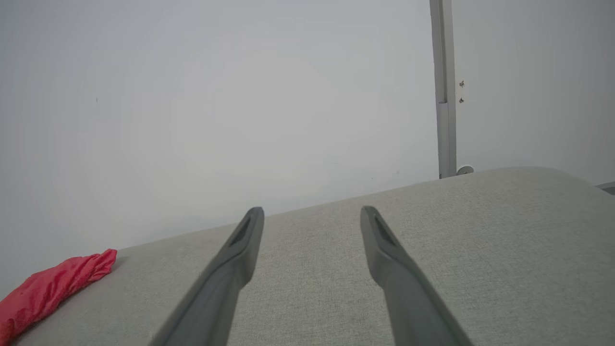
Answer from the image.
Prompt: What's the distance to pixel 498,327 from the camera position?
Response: approx. 197 millimetres

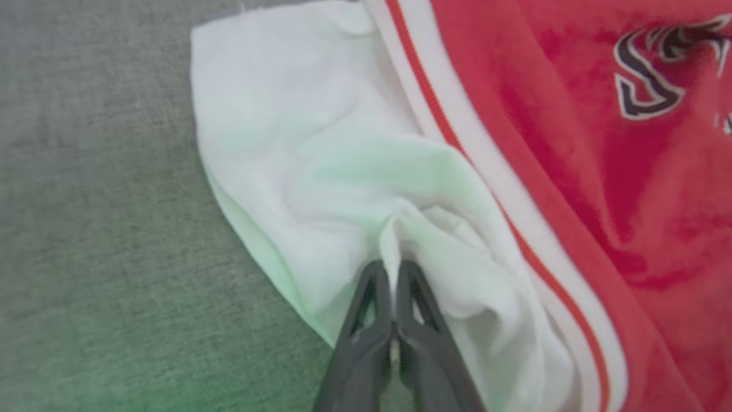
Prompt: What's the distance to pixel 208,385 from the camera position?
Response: approx. 91 millimetres

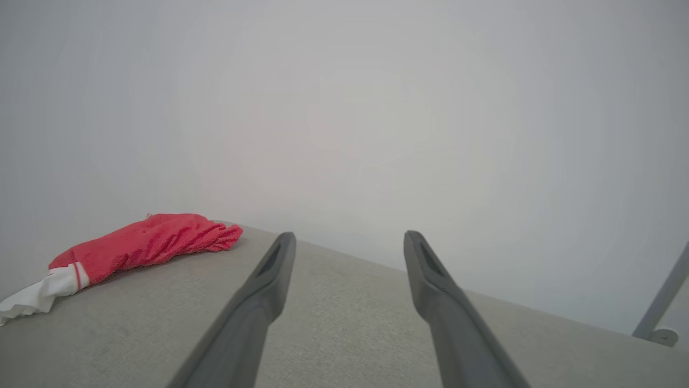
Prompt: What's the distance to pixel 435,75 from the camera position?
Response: approx. 477 millimetres

